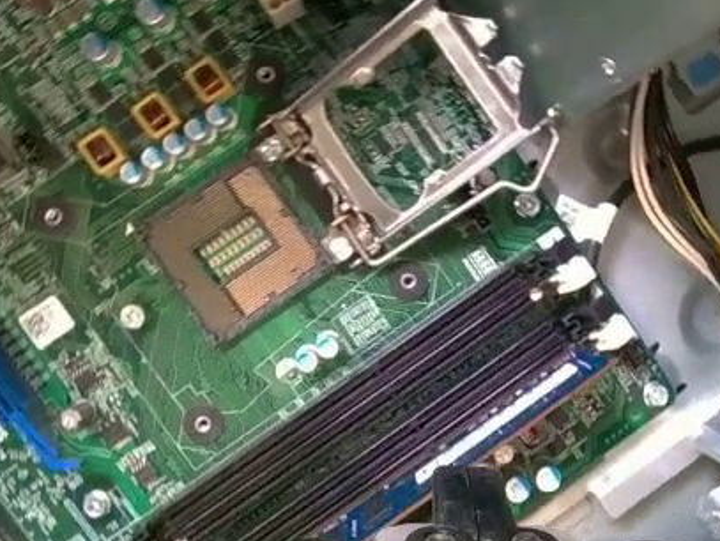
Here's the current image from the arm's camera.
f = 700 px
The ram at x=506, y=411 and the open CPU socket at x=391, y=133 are nine centimetres apart.
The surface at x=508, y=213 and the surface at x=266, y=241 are seven centimetres apart.
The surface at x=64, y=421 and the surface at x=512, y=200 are fifteen centimetres apart.
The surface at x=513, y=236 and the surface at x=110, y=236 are twelve centimetres apart.
